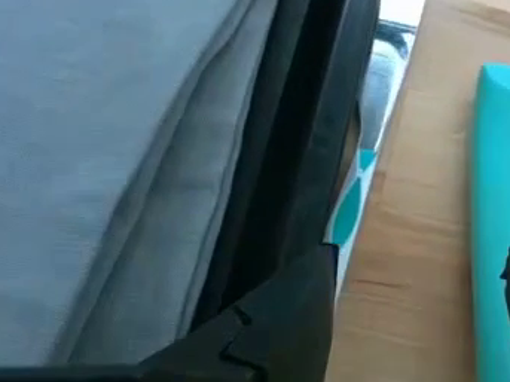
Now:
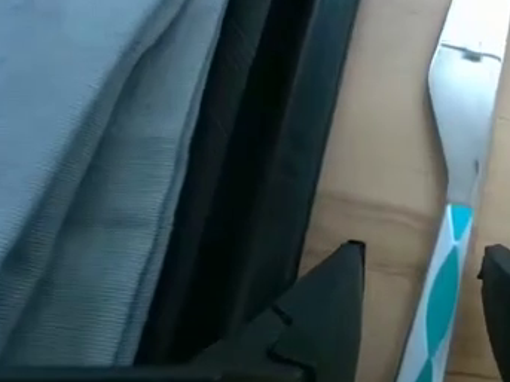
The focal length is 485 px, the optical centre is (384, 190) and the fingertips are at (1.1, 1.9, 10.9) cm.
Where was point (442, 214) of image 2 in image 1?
[353, 158]
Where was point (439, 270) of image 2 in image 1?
[345, 196]
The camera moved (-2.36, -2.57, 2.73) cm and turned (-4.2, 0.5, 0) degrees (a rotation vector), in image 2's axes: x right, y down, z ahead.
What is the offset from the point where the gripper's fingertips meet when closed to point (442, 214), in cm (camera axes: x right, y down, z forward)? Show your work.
In image 1: (353, 158)
Lens distortion: small
With the camera's turn undone = (353, 158) rotated by (4.2, -0.5, 0) degrees = (348, 122)
Shift in x = 348 - 442 = -94 px
Pixels from centre = 348 - 384 = -36 px
Depth = (focal length * move right - pixels from centre * move ahead) / shift = (485 * (-2.36) - (-36) * 2.73) / (-94) = (-1144.6 - (-98.28)) / (-94) = -1046.32 / (-94) = 11.1 cm
Right of the camera = (x - centre x) * depth / focal length = (442 - 384) * 11.1 / 485 = 1.3 cm
Down from the camera = (y - centre y) * depth / focal length = (214 - 190) * 11.1 / 485 = 0.5 cm
Offset = (right, down, depth) - fingertips = (1.3, 0.5, 11.1) - (1.1, 1.9, 10.9) = (0.2, -1.4, 0.2) cm
Between the fingers? maybe
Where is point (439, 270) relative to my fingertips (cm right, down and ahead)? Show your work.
In image 1: (345, 196)
Lens distortion: small
With the camera's turn undone = (345, 196) rotated by (4.2, -0.5, 0) degrees = (341, 160)
Shift in y = 160 - 270 = -110 px
Pixels from centre = 160 - 190 = -30 px
Depth = (focal length * move down - pixels from centre * move ahead) / shift = (485 * (-2.57) - (-30) * 2.73) / (-110) = (-1246.45 - (-81.9)) / (-110) = -1164.55 / (-110) = 10.6 cm
Right of the camera = (x - centre x) * depth / focal length = (439 - 384) * 10.6 / 485 = 1.2 cm
Down from the camera = (y - centre y) * depth / focal length = (270 - 190) * 10.6 / 485 = 1.7 cm
Offset = (right, down, depth) - fingertips = (1.2, 1.7, 10.6) - (1.1, 1.9, 10.9) = (0.1, -0.2, -0.3) cm
Between the fingers? yes
